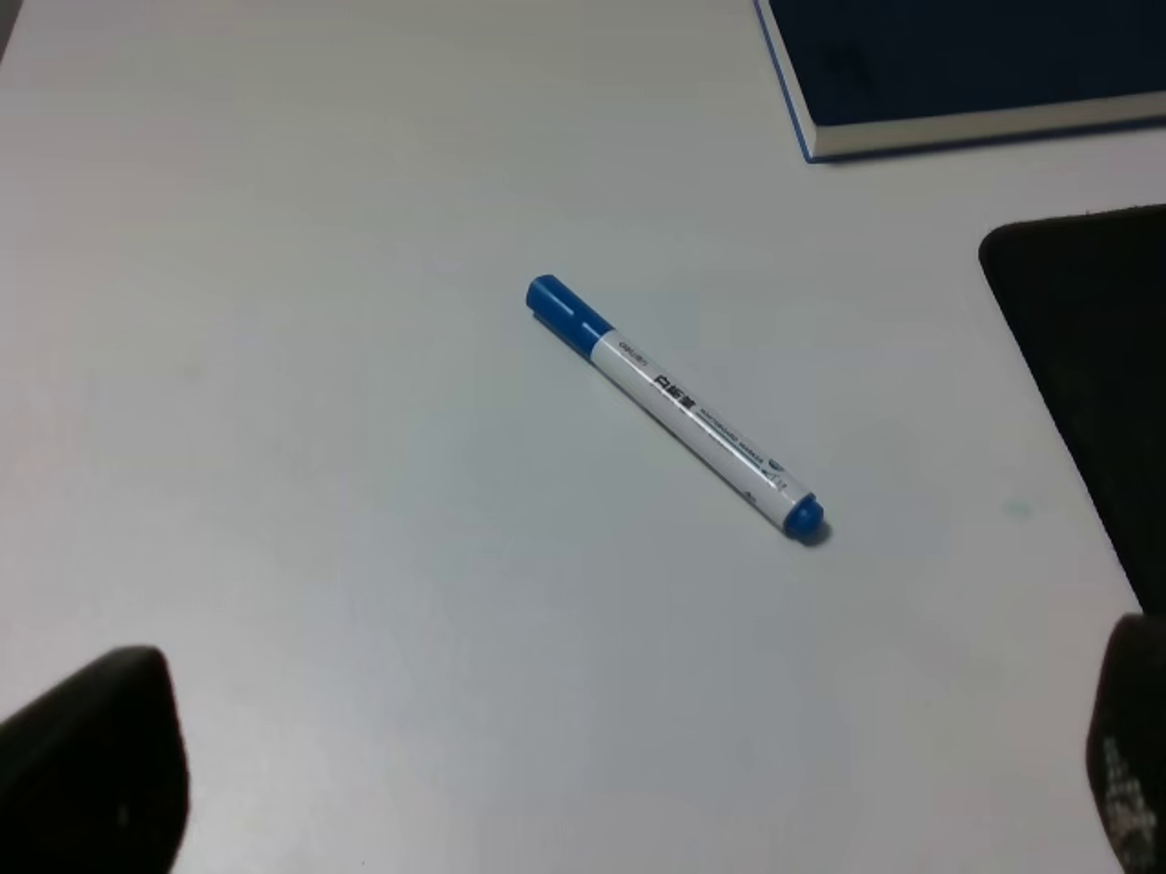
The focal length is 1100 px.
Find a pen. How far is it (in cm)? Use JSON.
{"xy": [675, 406], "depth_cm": 38.3}
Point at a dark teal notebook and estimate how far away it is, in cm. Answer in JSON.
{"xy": [966, 62], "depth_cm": 48.3}
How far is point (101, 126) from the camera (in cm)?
46.8
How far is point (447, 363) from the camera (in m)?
0.408
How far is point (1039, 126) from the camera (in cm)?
47.8
